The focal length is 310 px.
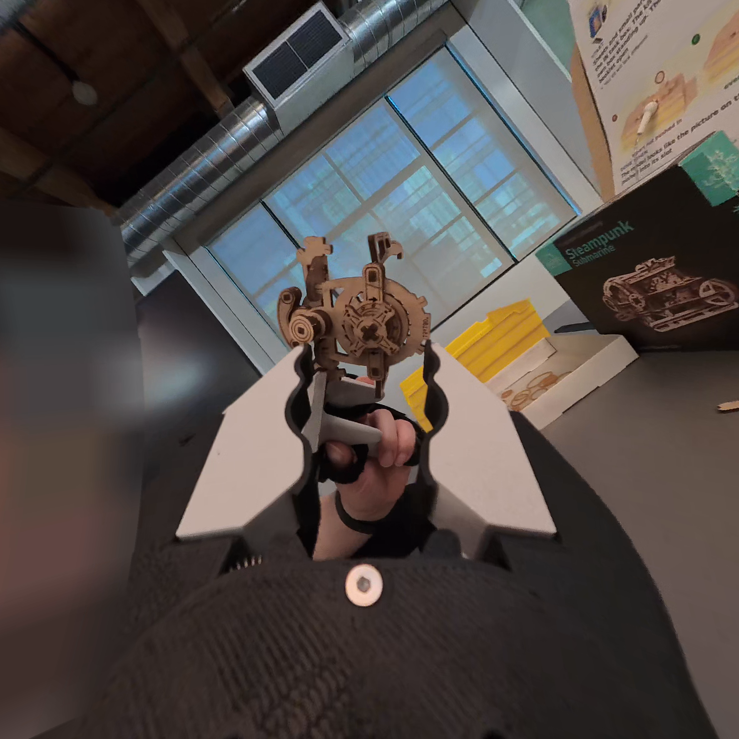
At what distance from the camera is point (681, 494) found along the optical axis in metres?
0.206

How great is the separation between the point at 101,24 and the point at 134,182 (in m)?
1.020

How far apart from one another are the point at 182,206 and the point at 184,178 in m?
0.193

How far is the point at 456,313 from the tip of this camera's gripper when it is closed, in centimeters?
299.7

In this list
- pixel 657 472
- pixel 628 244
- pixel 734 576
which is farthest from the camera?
pixel 628 244

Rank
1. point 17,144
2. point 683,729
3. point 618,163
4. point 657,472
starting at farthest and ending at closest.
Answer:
point 17,144 → point 618,163 → point 657,472 → point 683,729

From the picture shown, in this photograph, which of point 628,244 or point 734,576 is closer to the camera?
point 734,576

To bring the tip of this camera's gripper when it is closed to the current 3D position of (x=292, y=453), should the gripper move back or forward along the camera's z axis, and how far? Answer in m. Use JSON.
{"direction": "back", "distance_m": 0.074}

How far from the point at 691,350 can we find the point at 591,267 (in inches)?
5.00

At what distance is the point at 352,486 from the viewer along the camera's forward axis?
26.0 cm

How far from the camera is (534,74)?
264.6cm

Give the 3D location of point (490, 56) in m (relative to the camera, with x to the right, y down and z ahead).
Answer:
(1.110, -2.865, 2.834)

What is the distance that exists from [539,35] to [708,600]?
12.340 ft

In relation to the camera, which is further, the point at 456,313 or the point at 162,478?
the point at 456,313

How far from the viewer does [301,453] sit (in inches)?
3.08

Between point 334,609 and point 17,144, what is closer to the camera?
point 334,609

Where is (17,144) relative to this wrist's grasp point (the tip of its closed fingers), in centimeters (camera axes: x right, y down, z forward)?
(-222.1, -140.6, 180.6)

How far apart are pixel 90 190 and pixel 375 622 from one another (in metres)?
3.552

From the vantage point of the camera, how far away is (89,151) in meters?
2.314

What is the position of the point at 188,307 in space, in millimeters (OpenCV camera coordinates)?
(-892, -306, 1524)

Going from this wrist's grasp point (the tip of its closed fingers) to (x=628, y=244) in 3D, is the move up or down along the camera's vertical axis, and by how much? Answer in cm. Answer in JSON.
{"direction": "up", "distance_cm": 10.2}

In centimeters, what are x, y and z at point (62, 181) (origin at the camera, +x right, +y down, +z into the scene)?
(-215.8, -132.2, 218.0)

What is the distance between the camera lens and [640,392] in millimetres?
315

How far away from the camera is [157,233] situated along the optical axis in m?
2.385

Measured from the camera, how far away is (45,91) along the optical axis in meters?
1.938

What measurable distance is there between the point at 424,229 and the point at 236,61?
2.003 metres

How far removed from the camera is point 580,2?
333 millimetres
